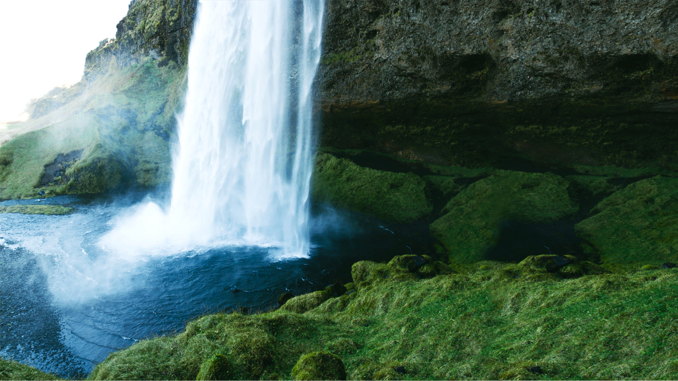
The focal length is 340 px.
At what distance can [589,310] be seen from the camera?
8336mm

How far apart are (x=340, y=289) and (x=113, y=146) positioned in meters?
36.0

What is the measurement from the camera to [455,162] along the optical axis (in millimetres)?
27969

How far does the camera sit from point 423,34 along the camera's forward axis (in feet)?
66.3

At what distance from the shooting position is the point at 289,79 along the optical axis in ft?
82.4

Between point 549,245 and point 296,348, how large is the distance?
56.0 ft

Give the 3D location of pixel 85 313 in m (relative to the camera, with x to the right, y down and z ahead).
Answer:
(-10.60, 5.15, 14.33)

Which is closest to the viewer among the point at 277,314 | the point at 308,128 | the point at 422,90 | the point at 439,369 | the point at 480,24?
the point at 439,369

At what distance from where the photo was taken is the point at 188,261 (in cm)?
1903

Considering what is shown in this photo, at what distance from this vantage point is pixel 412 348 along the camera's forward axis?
859 centimetres

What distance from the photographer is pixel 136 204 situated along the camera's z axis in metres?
30.9

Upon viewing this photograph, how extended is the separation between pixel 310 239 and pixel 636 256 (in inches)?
703

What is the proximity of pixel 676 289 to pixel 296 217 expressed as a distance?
68.0ft

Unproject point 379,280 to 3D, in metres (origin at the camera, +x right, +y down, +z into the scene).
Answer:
(1.73, 3.88, 14.67)

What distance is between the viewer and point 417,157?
29.8m

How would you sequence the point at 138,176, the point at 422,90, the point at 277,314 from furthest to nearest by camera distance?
the point at 138,176
the point at 422,90
the point at 277,314

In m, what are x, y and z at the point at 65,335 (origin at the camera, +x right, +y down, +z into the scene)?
(-10.38, 5.49, 12.97)

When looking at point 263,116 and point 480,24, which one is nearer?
point 480,24

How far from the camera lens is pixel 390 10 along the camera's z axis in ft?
68.7

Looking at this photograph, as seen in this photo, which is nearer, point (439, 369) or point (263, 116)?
point (439, 369)

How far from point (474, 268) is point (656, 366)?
1162 centimetres

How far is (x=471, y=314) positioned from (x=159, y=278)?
581 inches

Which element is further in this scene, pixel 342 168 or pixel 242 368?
pixel 342 168
